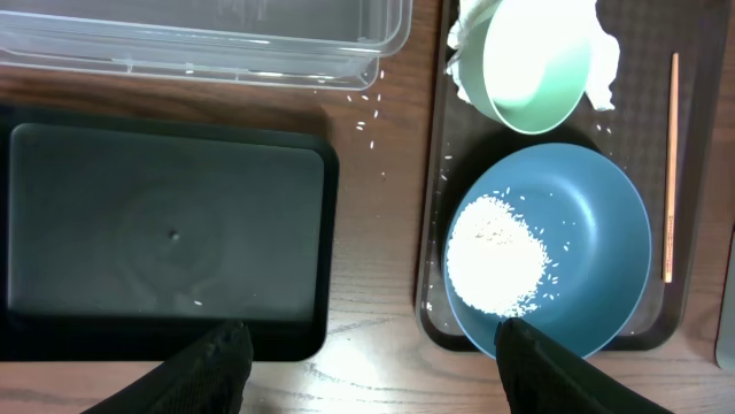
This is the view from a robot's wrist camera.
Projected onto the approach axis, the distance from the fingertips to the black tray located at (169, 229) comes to 201 mm.
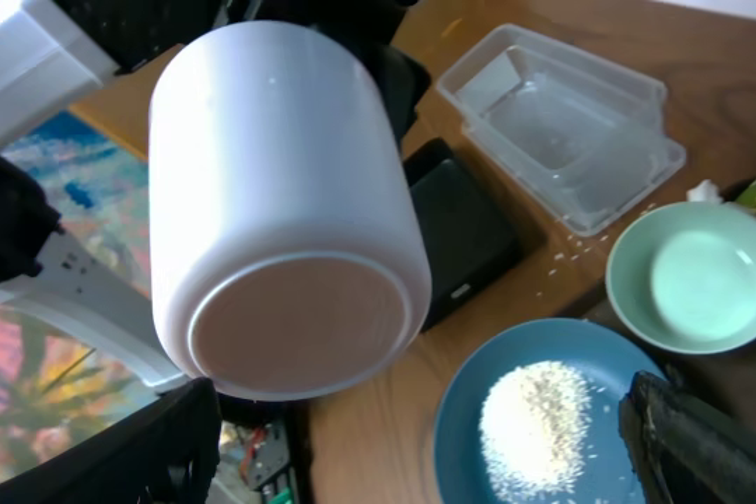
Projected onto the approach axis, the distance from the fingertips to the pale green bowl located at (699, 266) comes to 271 mm.
